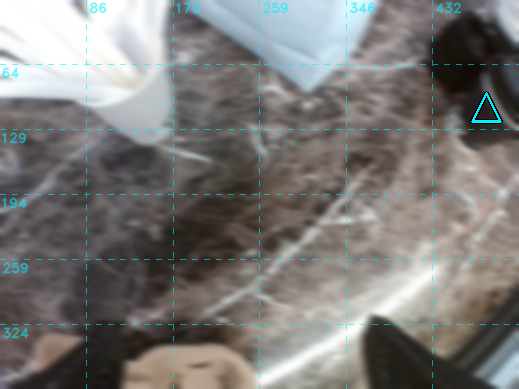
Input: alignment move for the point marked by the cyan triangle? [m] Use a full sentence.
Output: Lining the jaws up with the point marked by the cyan triangle requires a translation of 0.250 m to the right and 0.072 m up.
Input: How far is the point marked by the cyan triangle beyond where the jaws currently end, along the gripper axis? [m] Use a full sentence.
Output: In the gripper's forward direction, the gap from the tips to the point marked by the cyan triangle measures 0.169 m.
